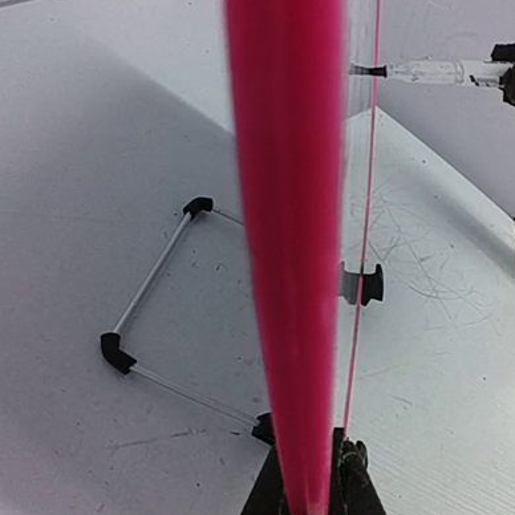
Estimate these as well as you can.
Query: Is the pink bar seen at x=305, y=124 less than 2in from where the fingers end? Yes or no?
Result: No.
